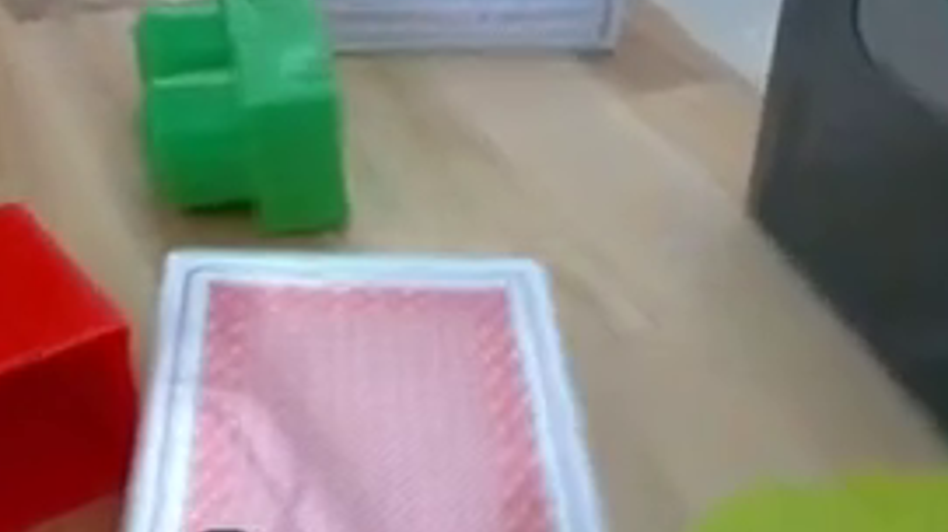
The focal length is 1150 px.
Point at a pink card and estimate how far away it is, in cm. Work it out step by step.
Location: (372, 467)
Edge pixels: (122, 526), (601, 511)
Size in the image = sqrt((601 - 122)**2 + (526 - 511)**2) = 479 px
Physical size ~ 6.6 cm
Depth = focal length * physical size / size in the image = 1150 * 6.6 / 479 = 15.8 cm
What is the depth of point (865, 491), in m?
0.151
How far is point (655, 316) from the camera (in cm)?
22.6
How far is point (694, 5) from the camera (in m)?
0.319
